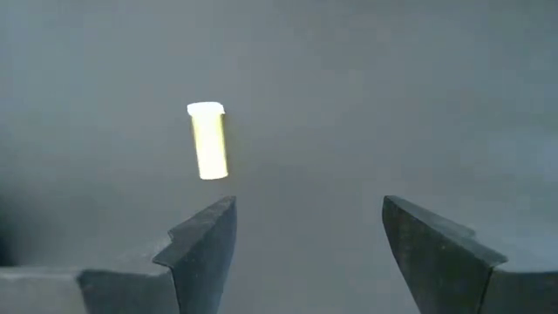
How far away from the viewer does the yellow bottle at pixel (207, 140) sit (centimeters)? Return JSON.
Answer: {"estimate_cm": 23.7}
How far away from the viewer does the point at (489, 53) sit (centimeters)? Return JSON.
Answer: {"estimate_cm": 27.0}
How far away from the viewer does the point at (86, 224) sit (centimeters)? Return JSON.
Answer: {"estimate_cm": 24.8}
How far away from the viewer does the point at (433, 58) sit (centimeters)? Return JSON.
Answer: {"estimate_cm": 26.6}
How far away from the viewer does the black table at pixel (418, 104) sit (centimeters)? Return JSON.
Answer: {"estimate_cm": 26.7}
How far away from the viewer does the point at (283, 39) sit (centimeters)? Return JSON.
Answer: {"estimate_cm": 25.3}
